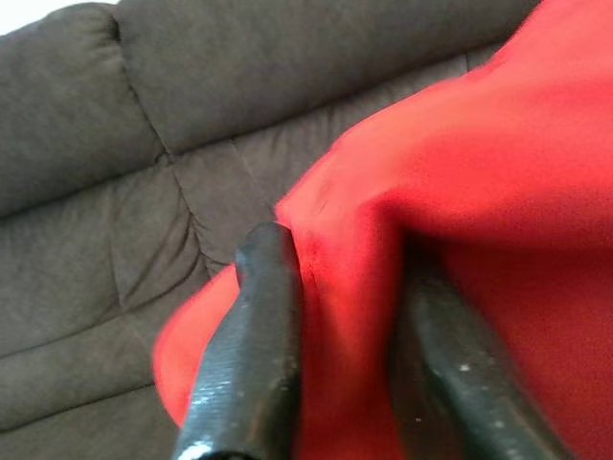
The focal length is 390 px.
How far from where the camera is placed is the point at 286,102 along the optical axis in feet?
1.592

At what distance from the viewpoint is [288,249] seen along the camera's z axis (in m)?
0.075

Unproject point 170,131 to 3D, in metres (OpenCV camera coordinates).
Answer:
(-0.182, -0.128, 0.509)

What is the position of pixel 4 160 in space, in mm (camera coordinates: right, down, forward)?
(-382, -87, 485)

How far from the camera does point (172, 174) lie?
539 millimetres

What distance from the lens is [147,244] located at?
549 millimetres

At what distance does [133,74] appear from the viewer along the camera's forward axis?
0.473 metres

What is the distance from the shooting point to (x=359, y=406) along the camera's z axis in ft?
0.222

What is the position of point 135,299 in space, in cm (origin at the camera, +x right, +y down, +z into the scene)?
(-25.2, 10.2, 56.5)

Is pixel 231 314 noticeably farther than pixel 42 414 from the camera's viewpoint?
No

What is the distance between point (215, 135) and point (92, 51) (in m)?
0.174

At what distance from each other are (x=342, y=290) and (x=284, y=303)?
11 millimetres

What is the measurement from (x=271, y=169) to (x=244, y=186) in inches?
1.72

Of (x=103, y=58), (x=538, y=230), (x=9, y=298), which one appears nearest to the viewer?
(x=538, y=230)

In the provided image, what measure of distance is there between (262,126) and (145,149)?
0.533 feet

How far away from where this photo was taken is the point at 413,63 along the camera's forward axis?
475 mm

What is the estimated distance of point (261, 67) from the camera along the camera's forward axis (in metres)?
0.455

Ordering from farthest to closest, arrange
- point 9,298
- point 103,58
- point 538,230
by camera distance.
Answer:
1. point 9,298
2. point 103,58
3. point 538,230

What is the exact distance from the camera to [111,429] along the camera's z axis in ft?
1.765

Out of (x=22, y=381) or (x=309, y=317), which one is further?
(x=22, y=381)

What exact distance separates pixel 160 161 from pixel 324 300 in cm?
52.2

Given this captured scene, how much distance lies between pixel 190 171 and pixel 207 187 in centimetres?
3.3

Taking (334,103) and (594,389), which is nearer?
(594,389)
